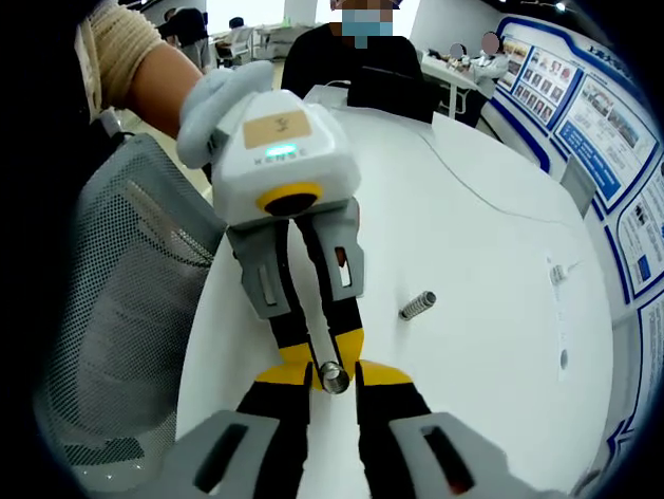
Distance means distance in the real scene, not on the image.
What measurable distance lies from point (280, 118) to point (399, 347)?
0.220m

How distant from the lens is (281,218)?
0.428ft

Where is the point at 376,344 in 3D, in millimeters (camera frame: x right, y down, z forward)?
(45, 95, 207)

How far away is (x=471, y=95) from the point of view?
4.749 feet

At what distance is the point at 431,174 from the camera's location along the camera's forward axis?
1.160 ft

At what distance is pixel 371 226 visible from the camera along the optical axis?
278 mm

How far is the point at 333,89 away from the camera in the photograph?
0.518 meters

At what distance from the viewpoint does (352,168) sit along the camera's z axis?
0.281ft

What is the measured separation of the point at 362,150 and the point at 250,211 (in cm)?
32.1

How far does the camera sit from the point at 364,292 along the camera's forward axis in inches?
9.19

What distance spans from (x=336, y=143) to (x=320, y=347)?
18.3 centimetres

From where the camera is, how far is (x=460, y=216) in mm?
311

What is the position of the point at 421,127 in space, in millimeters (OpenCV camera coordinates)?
(216, -298, 452)

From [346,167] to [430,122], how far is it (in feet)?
1.806

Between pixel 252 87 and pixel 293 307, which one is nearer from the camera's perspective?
pixel 252 87

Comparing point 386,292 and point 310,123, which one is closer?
point 310,123

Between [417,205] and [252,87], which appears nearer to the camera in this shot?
[252,87]

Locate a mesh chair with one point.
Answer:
(120, 314)

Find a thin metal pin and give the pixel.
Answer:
(334, 379)
